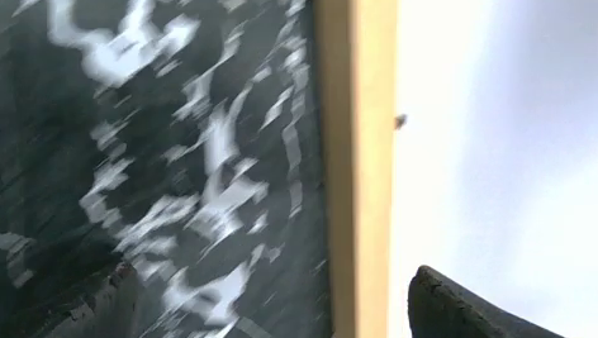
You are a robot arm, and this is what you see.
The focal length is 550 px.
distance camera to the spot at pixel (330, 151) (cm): 17
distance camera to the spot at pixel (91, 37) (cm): 12
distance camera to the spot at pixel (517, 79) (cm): 21
